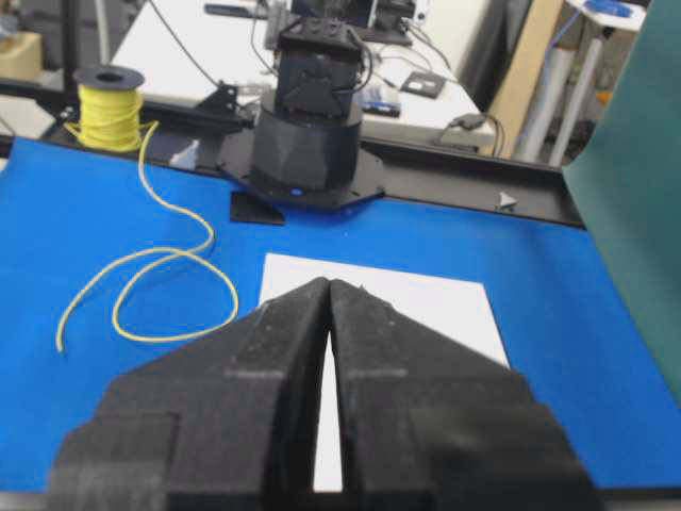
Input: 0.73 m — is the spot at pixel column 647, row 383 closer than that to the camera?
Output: Yes
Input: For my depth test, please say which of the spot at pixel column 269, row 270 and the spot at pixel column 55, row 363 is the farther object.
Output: The spot at pixel column 269, row 270 is the farther one.
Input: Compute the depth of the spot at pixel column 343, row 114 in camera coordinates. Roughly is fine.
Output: It's roughly 0.64 m from the lens.
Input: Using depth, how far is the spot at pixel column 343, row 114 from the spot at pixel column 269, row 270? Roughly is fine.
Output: Just about 0.16 m.
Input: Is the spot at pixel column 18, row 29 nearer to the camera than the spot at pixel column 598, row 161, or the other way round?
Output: The spot at pixel column 598, row 161 is closest.
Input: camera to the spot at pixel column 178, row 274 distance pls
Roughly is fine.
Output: It's roughly 0.59 m from the lens.
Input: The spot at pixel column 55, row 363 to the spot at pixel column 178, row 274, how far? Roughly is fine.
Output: 0.14 m
